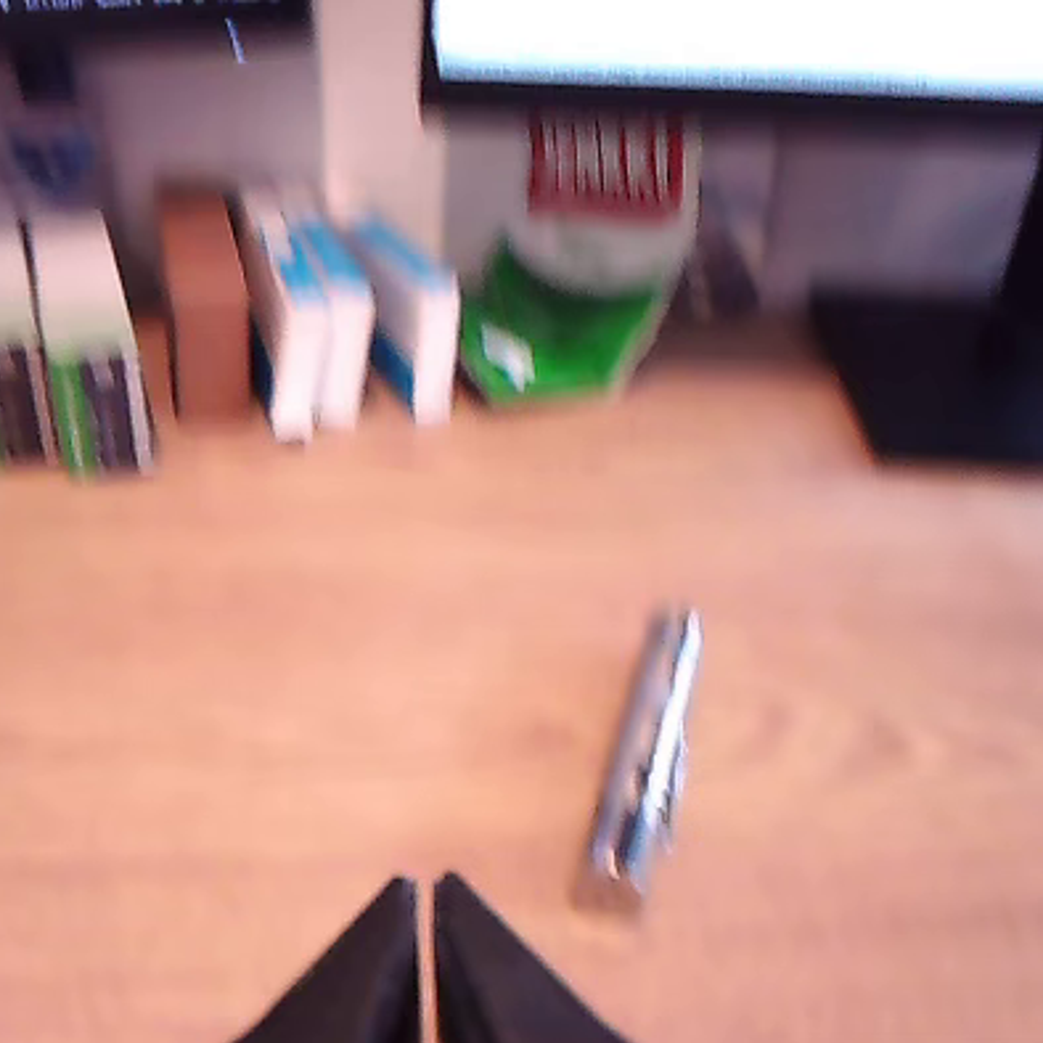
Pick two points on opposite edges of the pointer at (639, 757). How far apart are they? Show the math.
Actual size ~ 1.9 cm
Endpoints: (611, 751), (686, 768)
Apparent size = sqrt((686 - 611)**2 + (768 - 751)**2) = 77 px
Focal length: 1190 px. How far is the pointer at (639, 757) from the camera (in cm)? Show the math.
Depth = focal length * actual size / apparent size = 1190 * 1.9 / 77 = 29.4 cm
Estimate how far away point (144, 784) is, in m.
0.309
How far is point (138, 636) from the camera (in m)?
0.362
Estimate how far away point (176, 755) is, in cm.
31.9
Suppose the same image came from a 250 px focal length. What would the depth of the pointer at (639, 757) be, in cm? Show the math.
Depth = focal length * actual size / apparent size = 250 * 1.9 / 77 = 6.2 cm
